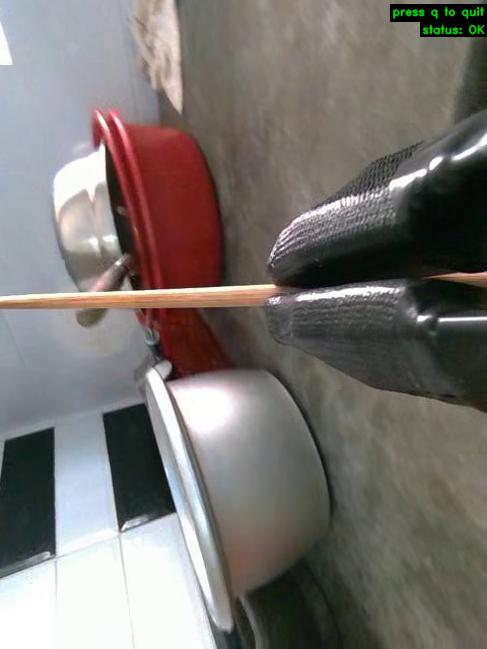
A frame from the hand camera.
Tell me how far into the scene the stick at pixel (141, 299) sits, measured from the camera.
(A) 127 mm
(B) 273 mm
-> A
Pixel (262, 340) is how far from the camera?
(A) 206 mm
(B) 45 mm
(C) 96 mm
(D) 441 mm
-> D
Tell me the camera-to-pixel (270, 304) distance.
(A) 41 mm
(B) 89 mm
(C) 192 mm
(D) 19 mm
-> B
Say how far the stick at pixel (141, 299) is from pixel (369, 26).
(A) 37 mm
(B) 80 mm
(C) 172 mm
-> C
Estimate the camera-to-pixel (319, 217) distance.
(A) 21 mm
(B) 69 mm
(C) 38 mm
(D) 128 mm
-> B
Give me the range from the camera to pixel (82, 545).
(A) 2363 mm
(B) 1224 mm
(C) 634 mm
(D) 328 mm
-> C
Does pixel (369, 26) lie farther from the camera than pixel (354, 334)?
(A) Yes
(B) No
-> A
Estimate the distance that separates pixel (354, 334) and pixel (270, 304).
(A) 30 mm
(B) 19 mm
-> A
